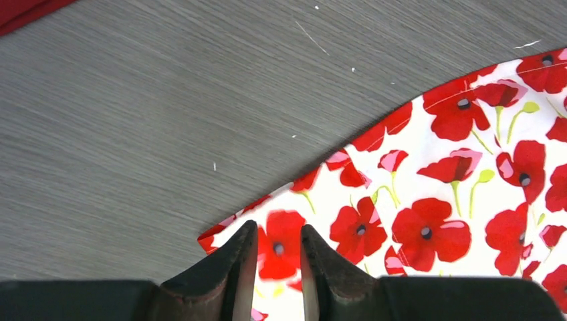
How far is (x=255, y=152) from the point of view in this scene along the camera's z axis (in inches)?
9.45

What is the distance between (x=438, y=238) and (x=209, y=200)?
208mm

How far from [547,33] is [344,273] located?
11.61 inches

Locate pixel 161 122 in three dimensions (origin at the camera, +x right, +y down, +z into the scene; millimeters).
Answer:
(-95, -32, 225)

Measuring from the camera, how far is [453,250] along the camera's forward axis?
0.261 m

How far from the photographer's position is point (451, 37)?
0.231 meters

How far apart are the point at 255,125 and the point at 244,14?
82 millimetres

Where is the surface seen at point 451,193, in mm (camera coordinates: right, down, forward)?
(149, 27, 253)

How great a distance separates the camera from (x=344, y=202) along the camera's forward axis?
0.244 metres

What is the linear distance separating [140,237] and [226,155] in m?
0.105

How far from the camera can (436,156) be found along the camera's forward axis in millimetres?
245

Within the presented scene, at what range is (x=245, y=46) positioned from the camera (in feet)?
0.712

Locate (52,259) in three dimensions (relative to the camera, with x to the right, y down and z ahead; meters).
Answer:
(-0.199, 0.083, 0.247)

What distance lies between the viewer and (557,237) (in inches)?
10.84

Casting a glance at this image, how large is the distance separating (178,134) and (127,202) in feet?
0.242

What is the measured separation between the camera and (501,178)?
253 mm

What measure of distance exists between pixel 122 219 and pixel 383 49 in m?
0.257

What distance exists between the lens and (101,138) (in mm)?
224
